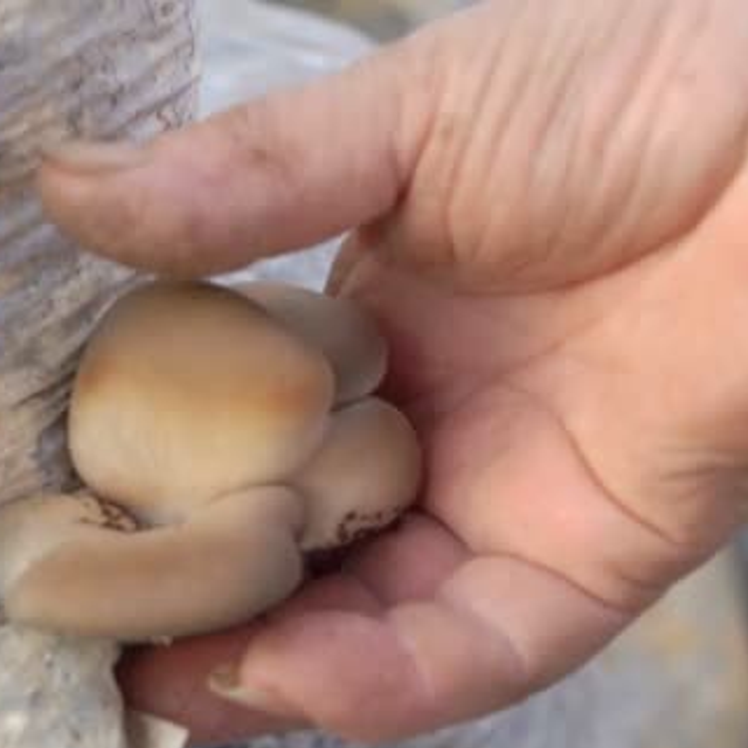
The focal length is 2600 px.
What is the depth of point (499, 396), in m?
0.468
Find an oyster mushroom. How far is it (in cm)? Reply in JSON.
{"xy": [209, 463], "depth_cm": 42.7}
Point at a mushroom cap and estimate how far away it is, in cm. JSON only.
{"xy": [143, 566], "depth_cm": 40.9}
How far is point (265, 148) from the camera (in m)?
0.419
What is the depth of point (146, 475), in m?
0.430
